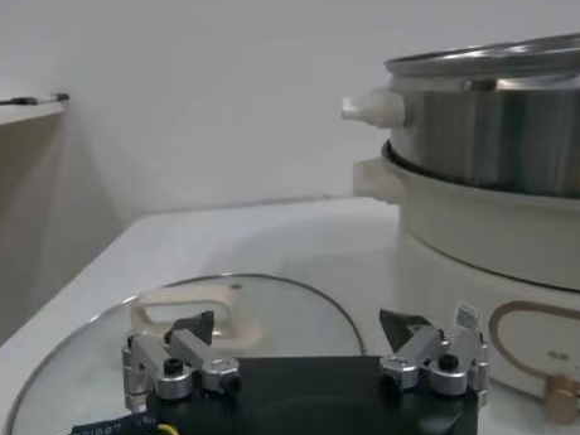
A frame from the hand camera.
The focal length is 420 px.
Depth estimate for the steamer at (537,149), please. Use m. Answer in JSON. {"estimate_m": 0.223}
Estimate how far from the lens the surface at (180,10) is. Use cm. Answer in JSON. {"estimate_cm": 62.9}
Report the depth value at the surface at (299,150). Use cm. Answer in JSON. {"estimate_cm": 69.6}
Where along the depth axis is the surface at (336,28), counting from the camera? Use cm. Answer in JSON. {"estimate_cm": 62.7}
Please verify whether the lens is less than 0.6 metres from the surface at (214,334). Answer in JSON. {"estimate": true}
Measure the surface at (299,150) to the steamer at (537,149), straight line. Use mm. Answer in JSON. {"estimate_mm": 492}
